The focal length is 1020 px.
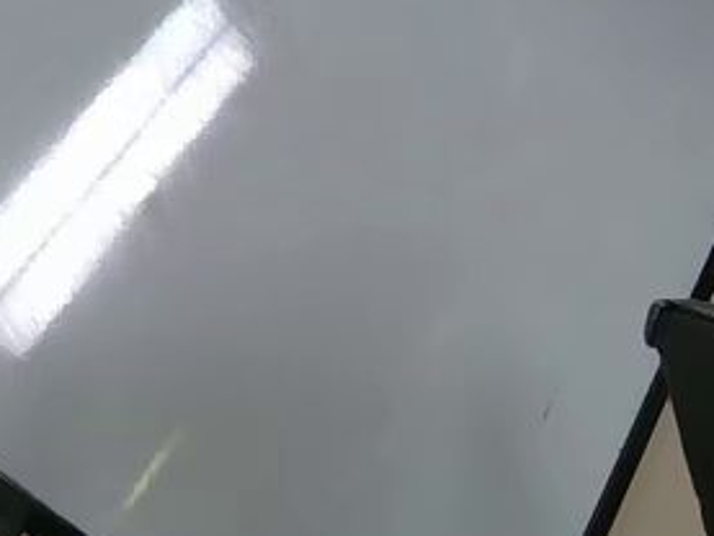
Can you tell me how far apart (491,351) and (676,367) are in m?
0.105

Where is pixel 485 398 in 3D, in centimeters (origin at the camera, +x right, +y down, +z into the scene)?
(2.5, 2.6, 20.8)

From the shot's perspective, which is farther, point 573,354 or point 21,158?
point 573,354

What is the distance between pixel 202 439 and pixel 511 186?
0.090 m

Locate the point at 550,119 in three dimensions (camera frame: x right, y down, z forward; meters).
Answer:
(0.043, -0.034, 0.237)

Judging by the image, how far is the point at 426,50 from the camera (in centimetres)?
23.0

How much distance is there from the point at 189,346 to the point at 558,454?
3.07 inches

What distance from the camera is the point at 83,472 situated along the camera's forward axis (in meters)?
0.172

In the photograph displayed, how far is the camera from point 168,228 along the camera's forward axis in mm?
192

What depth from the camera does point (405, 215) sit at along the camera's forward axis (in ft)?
0.704

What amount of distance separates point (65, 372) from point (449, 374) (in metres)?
0.076

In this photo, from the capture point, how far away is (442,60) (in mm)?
231

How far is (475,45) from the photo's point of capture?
0.235 m

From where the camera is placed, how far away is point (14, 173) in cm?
18.3

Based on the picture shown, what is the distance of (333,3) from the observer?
224mm

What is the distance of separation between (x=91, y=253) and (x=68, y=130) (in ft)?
0.082

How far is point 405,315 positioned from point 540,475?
0.134 feet

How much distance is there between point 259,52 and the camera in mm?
212

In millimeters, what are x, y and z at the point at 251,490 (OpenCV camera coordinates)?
(-19, 40, 184)
